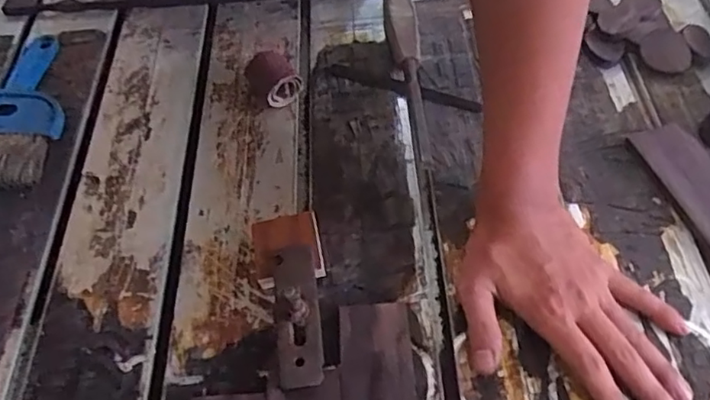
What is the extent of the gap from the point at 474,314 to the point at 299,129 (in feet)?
0.79

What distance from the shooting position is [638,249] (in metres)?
0.44

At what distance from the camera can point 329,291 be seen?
43.1cm

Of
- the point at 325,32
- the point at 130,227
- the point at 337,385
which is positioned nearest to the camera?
the point at 337,385

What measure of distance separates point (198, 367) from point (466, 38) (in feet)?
1.28

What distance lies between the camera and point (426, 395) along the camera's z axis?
1.271ft

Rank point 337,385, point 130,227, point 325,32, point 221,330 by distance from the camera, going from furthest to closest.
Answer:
point 325,32 > point 130,227 > point 221,330 > point 337,385

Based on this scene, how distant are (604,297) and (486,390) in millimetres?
100

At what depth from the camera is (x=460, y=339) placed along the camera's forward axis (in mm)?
406

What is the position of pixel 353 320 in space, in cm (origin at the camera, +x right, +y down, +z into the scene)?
(-0.1, 8.4, 40.9)

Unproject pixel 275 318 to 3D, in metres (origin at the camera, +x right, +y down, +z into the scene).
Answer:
(-0.057, 0.085, 0.422)

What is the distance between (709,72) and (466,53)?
8.70 inches

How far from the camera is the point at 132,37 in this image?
611 millimetres

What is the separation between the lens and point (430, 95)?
0.52 m

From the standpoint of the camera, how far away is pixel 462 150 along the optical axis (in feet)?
1.64

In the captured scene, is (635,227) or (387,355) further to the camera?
(635,227)

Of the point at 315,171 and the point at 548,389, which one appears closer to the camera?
the point at 548,389

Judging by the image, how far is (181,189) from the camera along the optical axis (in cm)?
50.1

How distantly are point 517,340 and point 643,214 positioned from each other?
14.8 centimetres

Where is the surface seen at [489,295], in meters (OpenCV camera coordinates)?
(0.091, 0.065, 0.395)

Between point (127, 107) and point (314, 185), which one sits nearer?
point (314, 185)

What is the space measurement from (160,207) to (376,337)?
0.22m

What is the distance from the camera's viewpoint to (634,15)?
553 mm
